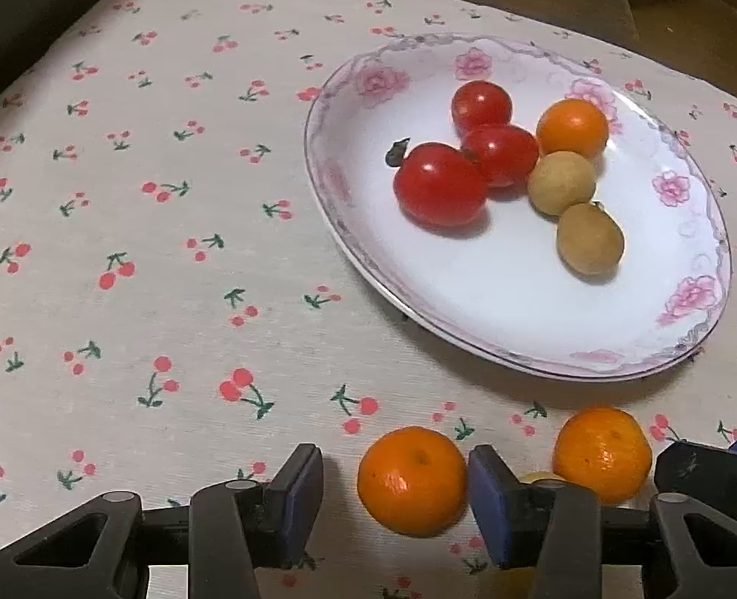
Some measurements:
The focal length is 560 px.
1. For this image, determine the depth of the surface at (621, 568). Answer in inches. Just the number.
6.4
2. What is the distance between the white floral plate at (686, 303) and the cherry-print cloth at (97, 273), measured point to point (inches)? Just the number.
9.0
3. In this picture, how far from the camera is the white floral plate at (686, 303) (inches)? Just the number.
7.9
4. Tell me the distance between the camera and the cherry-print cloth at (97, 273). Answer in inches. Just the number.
7.6
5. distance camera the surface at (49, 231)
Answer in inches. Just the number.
7.8
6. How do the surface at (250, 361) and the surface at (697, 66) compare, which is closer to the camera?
surface at (250, 361)
